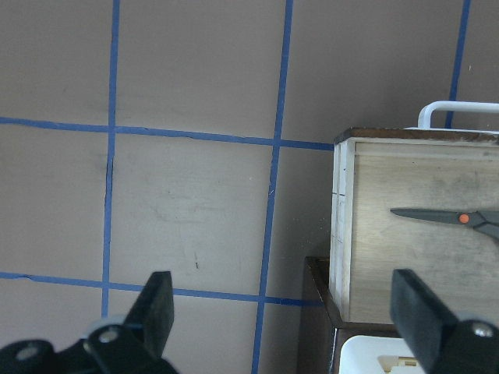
If the gripper were to line up with the scissors at [484, 221], would it shift left or right?

Right, judging by the image.

What's the distance to the scissors at [484, 221] from the camera position? A rough figure will do.

The camera is 0.41 m from the scissors at [484, 221].

